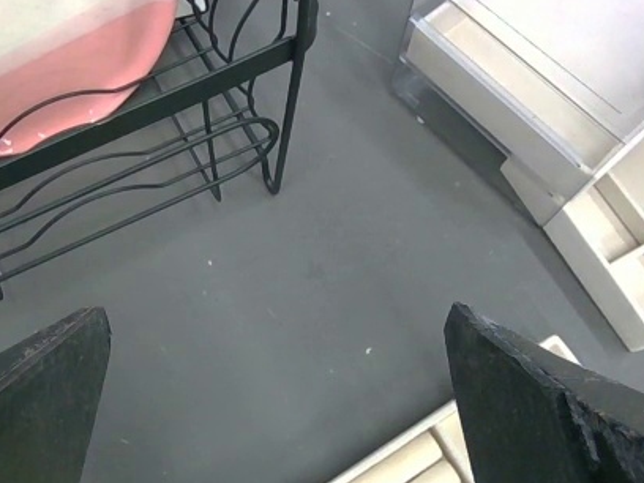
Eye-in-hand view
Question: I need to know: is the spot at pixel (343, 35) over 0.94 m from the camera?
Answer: No

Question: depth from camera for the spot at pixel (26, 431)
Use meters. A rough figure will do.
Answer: Approximately 0.10 m.

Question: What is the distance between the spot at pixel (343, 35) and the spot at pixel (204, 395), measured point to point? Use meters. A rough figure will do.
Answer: Somewhere around 0.26 m.

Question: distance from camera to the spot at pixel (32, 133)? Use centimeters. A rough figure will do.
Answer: Around 37 cm.

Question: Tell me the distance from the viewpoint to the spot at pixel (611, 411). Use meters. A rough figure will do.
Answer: 0.09 m from the camera.

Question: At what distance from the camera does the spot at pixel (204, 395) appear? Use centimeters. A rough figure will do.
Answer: Around 34 cm.

